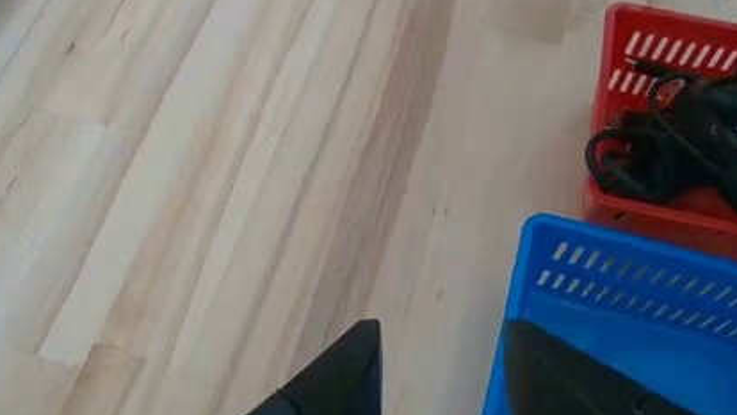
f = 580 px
Which one is farther, camera-wise: point (638, 323) or point (437, 43)?
point (437, 43)
how far point (424, 47) from point (134, 61)
(in centimeters) Digits only.
16.8
So how far away from us is point (25, 138) in this picture, in centimeters? Digits only.
32.2
Point (25, 138) and point (230, 166): distance, in centimeters? Digits only.
11.3
Looking at this photo, what's the depth of point (134, 61), in centimeters? Digits only.
34.4
